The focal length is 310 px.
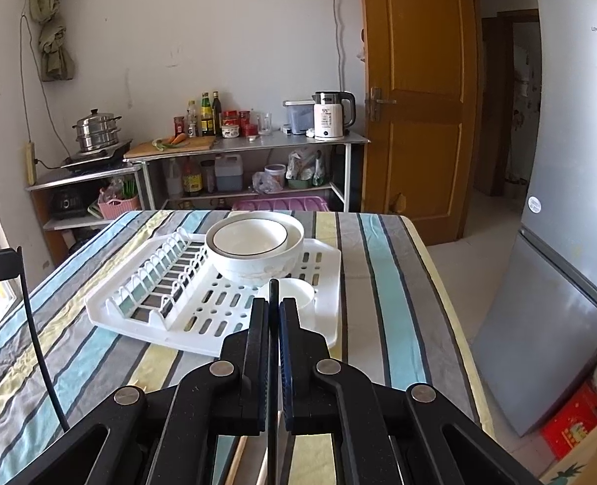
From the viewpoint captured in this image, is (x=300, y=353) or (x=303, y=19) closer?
(x=300, y=353)

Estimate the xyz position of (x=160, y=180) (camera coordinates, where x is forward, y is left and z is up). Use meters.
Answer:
(1.544, 0.760, 0.342)

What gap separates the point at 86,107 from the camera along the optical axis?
1448 mm

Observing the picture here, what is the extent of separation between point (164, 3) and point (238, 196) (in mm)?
1328

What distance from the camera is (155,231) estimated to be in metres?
0.647

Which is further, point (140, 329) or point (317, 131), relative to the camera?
point (317, 131)

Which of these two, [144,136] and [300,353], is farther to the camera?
[144,136]

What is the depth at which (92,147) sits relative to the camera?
4.229 feet

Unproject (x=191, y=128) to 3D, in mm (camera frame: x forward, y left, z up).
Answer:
(1626, 622, 673)

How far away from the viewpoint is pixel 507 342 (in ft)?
2.863

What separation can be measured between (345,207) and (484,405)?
1.396 metres

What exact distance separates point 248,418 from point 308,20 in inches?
77.12

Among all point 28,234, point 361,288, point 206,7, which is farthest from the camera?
point 206,7

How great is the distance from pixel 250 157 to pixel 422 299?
1552 mm

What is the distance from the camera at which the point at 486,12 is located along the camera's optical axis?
2.004 metres

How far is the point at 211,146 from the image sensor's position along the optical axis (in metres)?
1.331

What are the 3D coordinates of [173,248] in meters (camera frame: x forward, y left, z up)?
(0.566, 0.246, -0.013)

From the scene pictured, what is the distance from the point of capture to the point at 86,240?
1.529 metres

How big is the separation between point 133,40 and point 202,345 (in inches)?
73.42

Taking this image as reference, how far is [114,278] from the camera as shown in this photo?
0.471 metres

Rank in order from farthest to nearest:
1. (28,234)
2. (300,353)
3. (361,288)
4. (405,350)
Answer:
1. (28,234)
2. (361,288)
3. (405,350)
4. (300,353)

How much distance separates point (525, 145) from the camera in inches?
105.66

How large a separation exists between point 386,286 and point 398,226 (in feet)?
0.756
